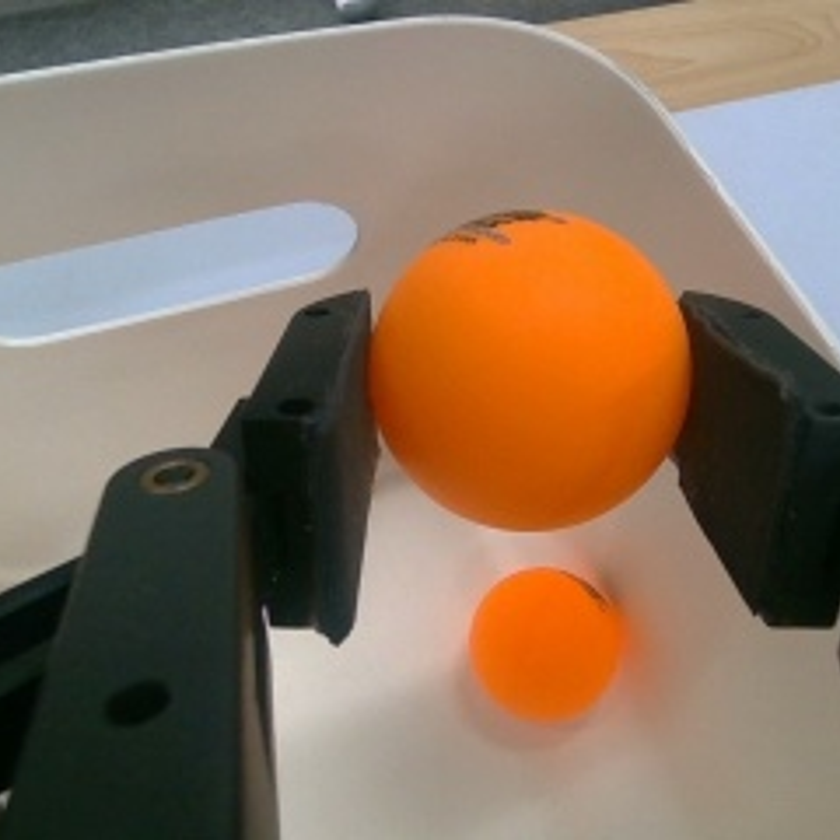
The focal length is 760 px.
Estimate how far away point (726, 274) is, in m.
0.12
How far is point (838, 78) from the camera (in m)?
0.41
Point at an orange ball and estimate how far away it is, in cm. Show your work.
Location: (544, 624)
Edge pixels: (490, 590), (597, 697)
Span in pixels = sqrt((597 - 490)**2 + (697 - 590)**2) = 151 px
Actual span ~ 3.9 cm
Depth = focal length * actual span / span in pixels = 760 * 3.9 / 151 = 19.6 cm
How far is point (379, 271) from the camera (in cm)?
17.8
